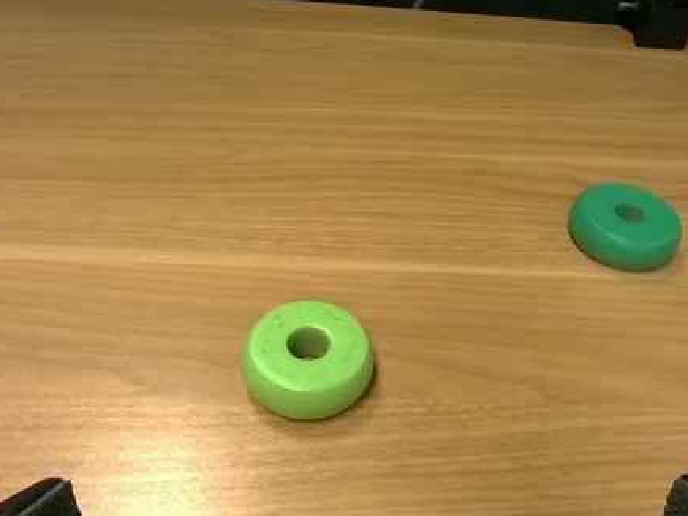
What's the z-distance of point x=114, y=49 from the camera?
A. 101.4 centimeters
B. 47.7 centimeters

B. 47.7 centimeters

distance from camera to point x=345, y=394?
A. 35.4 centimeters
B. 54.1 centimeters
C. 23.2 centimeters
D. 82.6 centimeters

C. 23.2 centimeters

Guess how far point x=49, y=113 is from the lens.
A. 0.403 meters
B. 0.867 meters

A. 0.403 meters

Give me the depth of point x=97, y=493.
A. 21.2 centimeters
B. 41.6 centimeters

A. 21.2 centimeters

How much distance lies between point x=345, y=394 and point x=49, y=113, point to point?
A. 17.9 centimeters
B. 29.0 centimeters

B. 29.0 centimeters

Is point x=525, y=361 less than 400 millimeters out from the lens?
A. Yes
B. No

A. Yes

